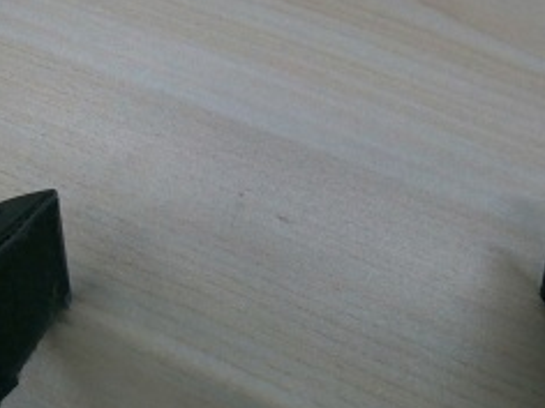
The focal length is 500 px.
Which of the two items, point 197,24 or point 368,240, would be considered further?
point 197,24

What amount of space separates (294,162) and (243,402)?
0.052 meters

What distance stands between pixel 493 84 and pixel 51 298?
11.2 cm

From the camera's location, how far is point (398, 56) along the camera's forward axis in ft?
0.423

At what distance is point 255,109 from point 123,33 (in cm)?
4.2

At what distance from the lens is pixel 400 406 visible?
9.6 cm

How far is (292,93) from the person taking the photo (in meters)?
0.123

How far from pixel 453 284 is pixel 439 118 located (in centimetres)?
4.1

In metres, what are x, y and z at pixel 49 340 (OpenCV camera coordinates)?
(-0.044, 0.027, 0.098)

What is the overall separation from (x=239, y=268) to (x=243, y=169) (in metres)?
0.023

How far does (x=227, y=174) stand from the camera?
11.4cm

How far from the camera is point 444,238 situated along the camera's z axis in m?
0.109

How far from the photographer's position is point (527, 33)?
0.437ft

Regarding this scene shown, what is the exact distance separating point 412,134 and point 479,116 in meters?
0.018

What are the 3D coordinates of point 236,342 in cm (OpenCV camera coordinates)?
(-0.7, 2.7, 9.9)

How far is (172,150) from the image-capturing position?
0.116m

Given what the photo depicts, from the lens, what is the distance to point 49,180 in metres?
0.111

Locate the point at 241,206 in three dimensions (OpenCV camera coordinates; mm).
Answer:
(-7, 0, 111)

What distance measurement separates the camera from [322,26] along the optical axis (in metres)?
0.132

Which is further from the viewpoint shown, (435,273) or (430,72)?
(430,72)
